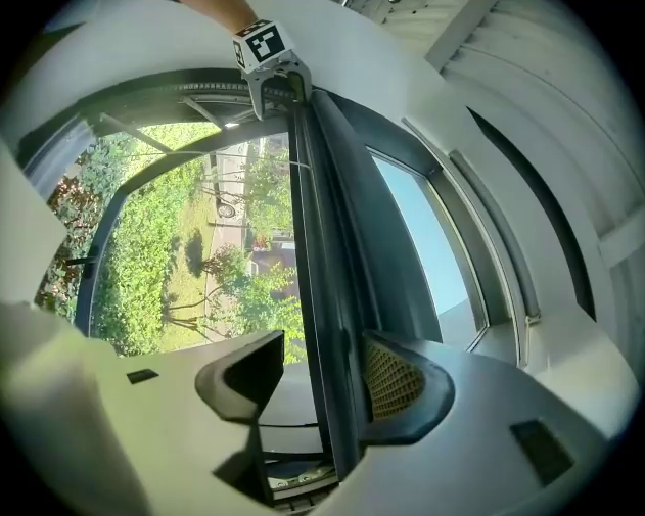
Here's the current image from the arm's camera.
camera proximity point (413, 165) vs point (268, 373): point (268, 373)
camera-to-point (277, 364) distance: 3.2 in
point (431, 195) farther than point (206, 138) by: 12.8 in
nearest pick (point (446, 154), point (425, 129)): point (425, 129)
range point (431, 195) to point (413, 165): 7.3 in
